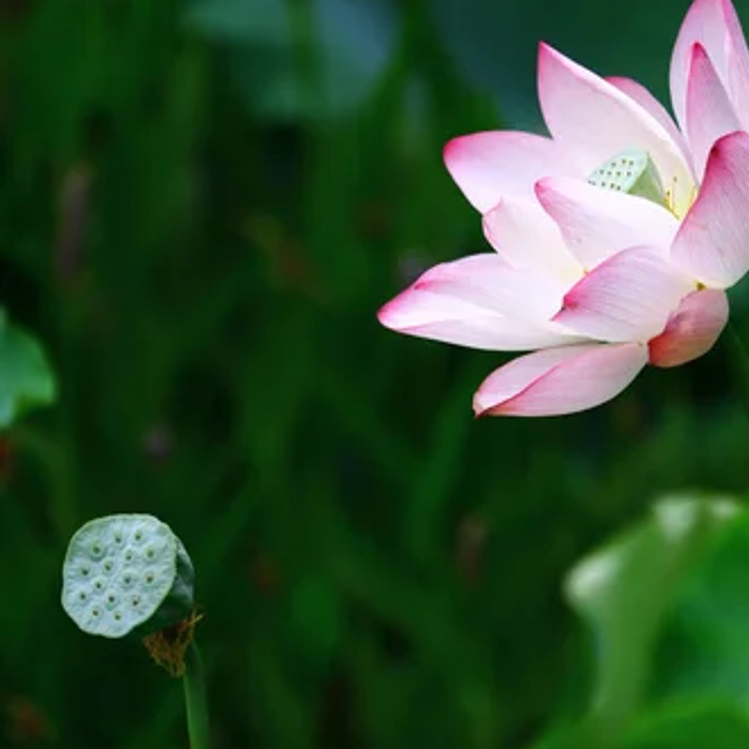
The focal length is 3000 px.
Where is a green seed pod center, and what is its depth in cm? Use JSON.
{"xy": [127, 578], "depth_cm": 115.2}
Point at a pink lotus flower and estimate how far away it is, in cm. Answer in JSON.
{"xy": [618, 218], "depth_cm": 123.5}
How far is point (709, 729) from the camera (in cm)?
93.4
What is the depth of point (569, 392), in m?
1.23
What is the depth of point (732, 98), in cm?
127.9
